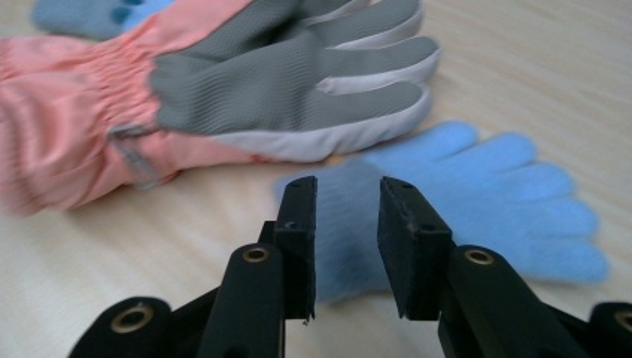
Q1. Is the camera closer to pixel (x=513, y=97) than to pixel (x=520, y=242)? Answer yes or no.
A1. No

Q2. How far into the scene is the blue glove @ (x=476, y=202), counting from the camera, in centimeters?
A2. 14.2

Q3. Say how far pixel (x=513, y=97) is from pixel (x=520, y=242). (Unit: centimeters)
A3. 9.6

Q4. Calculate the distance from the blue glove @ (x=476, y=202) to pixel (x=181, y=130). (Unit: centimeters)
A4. 13.2

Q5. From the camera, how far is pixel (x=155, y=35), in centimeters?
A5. 15.2

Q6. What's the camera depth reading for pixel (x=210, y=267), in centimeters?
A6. 14.2

